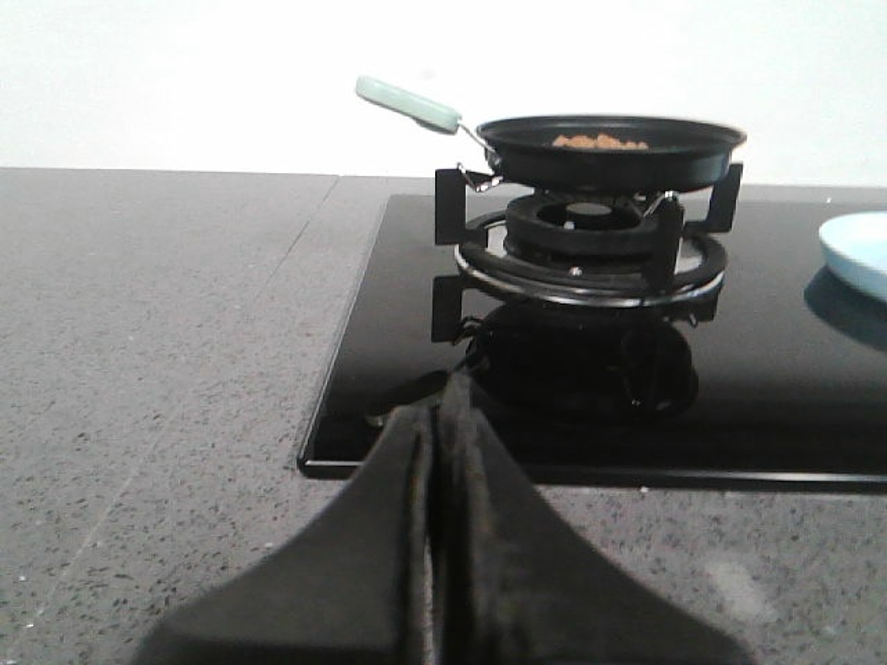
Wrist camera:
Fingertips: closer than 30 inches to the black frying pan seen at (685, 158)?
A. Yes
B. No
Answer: A. Yes
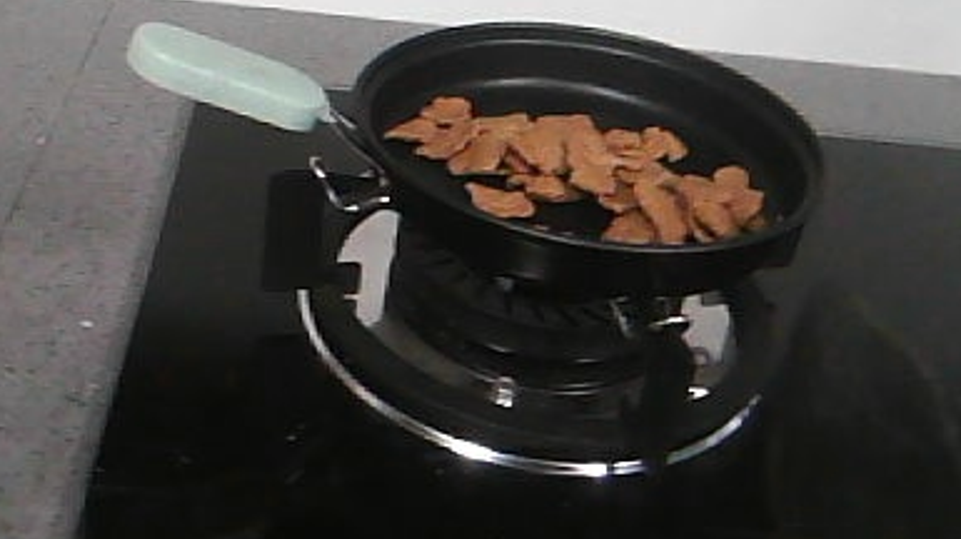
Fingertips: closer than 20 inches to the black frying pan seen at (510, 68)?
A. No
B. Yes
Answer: B. Yes
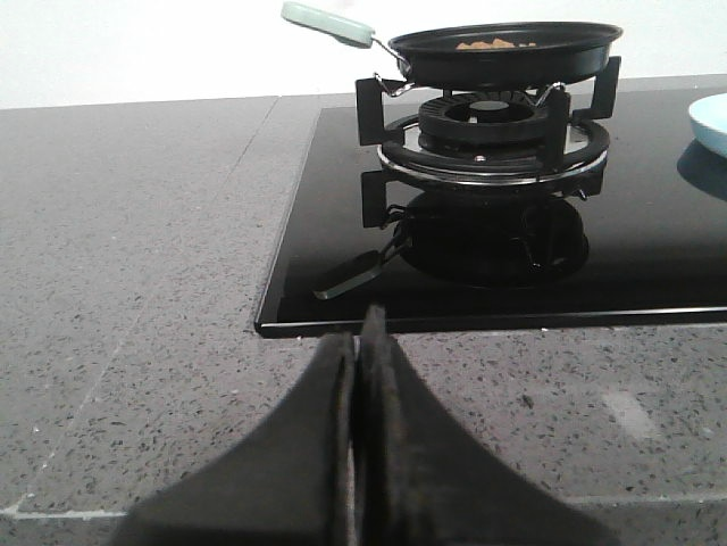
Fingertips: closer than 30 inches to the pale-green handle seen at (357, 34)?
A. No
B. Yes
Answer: B. Yes
